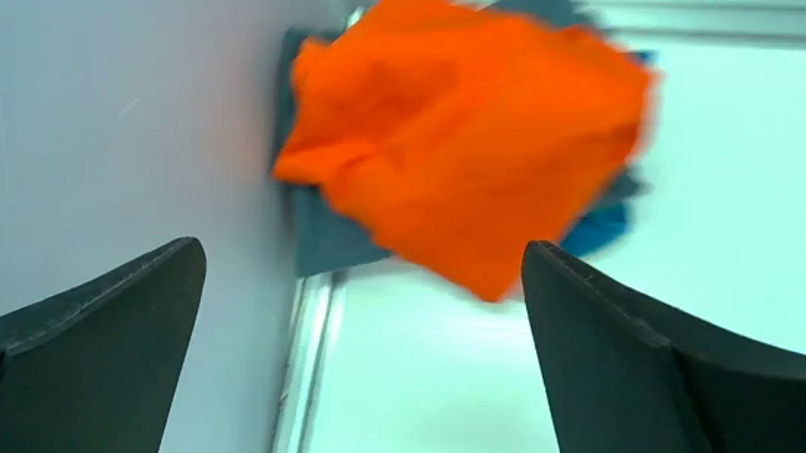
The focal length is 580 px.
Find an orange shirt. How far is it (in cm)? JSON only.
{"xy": [463, 140], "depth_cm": 35.3}
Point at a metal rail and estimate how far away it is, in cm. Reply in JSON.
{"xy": [299, 396], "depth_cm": 49.0}
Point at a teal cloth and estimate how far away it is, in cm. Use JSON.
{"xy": [331, 227], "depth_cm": 44.9}
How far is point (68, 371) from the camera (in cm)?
8.6
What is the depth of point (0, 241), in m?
0.239
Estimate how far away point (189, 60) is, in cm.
35.7
